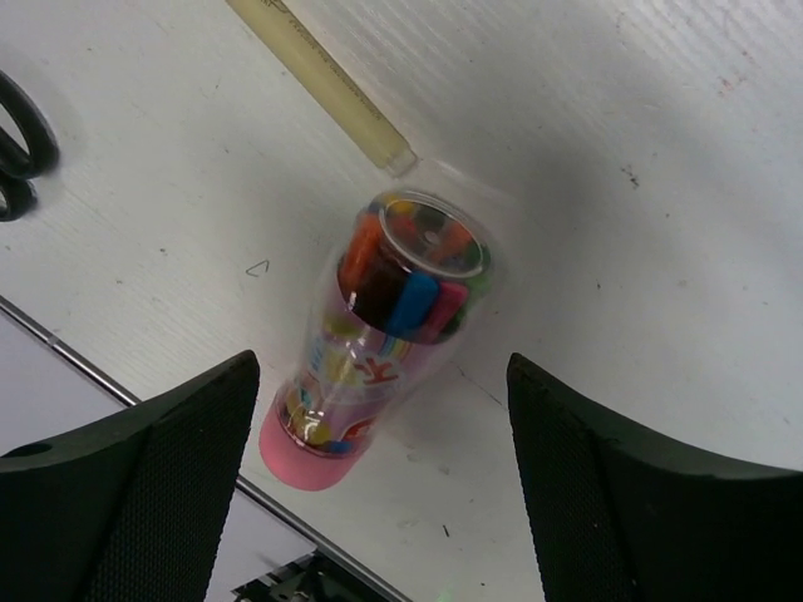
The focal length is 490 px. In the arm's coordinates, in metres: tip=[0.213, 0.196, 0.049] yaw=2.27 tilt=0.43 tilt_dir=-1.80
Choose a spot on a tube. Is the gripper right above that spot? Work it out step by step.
Tube: pixel (377, 339)
Where the gripper would land: (381, 363)
Gap right in the image ~ 0.001 m
Gap up in the image ~ 0.012 m
Image right, in the arm's axes = (cos(yaw), sin(yaw)) = (cos(2.27), sin(2.27)) = (-0.644, 0.765)
Image up, in the arm's axes = (-sin(yaw), cos(yaw)) = (-0.765, -0.644)
Move = gap right * image right + gap up * image up = 0.001 * (-0.644, 0.765) + 0.012 * (-0.765, -0.644) = (-0.010, -0.007) m
New position = tip + move = (0.213, 0.196) + (-0.010, -0.007) = (0.203, 0.189) m
Length of the move = sqrt((-0.010)**2 + (-0.007)**2) = 0.012 m
Lined up (within 0.02 m)? 0.012 < 0.02, so yes
